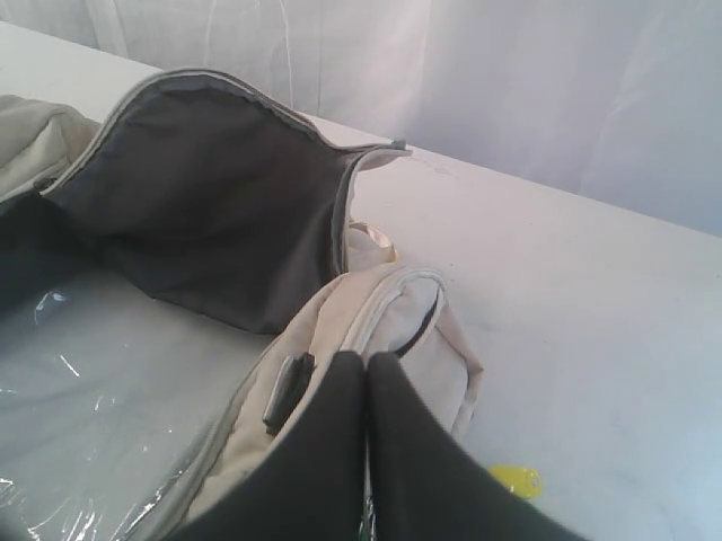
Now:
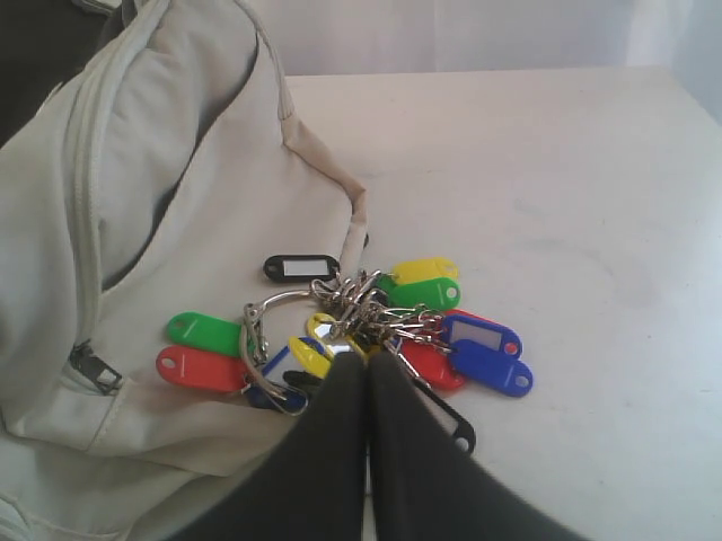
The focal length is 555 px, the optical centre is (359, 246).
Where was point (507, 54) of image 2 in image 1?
[657, 194]
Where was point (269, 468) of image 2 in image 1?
on the gripper
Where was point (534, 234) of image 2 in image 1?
[620, 464]
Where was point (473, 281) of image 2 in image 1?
[553, 501]
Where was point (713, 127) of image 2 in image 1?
out of view
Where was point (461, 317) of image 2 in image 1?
out of view
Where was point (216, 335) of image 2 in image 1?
hidden
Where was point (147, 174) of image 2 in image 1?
hidden
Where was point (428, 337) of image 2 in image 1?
out of view
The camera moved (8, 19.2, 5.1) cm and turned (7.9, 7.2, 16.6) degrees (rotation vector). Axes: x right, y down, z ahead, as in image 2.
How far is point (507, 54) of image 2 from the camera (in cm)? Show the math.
Same point in image 1: (657, 194)
Lens distortion: small
With the camera's turn undone = (657, 194) rotated by (-7.9, -7.2, -16.6) degrees = (556, 203)
Disparity in y = 203 - 54 = 149 px
Pixels from centre = 203 - 246 = -43 px
Depth = (focal length × move down - pixels from centre × move ahead) / disparity = (555 × 19.2 - (-43) × 5.1) / 149 = (10656 - (-219.3)) / 149 = 10875.3 / 149 = 73.0 cm
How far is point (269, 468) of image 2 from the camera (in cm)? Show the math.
Same point in image 1: it moves with the camera, so can't triangulate
Depth by eye ≈ 7.5 cm
